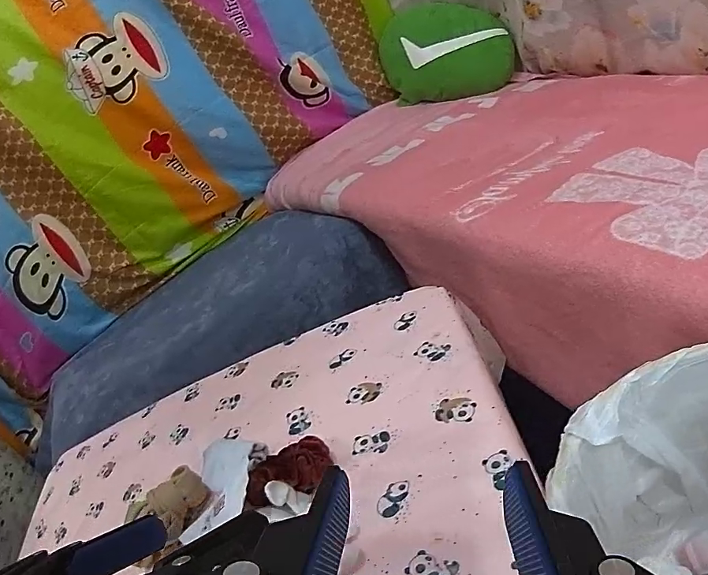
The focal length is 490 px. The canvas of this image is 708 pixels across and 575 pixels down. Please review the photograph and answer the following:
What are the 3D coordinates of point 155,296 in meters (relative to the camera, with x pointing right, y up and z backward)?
(-0.450, -0.007, -1.047)

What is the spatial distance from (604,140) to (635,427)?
0.462 metres

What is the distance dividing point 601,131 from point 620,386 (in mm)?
494

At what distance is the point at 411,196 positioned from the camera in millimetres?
695

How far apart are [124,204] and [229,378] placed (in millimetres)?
599

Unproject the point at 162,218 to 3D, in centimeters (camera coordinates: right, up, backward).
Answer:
(-42.9, 16.3, -103.3)

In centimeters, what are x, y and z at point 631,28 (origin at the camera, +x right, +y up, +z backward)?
(54.5, 57.4, -80.4)

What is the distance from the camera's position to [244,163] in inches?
43.81

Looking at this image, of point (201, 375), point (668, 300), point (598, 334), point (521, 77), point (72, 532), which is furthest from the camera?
point (521, 77)

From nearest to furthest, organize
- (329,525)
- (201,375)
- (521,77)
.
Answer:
(329,525) → (201,375) → (521,77)

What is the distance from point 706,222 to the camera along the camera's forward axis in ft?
1.210

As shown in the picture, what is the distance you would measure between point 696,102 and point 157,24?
3.409 feet

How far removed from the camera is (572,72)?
1.030 metres

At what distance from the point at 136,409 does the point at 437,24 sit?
1119 millimetres

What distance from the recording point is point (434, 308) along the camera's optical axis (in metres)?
0.522

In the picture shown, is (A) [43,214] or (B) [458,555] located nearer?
(B) [458,555]

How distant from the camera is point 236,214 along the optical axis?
1149 millimetres

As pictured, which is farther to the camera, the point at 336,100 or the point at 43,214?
the point at 336,100

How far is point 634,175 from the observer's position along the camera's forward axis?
1.616 ft

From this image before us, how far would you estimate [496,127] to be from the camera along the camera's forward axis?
2.696 ft

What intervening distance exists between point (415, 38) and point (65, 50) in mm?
838

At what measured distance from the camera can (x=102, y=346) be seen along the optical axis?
93.6 cm

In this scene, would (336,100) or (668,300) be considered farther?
(336,100)
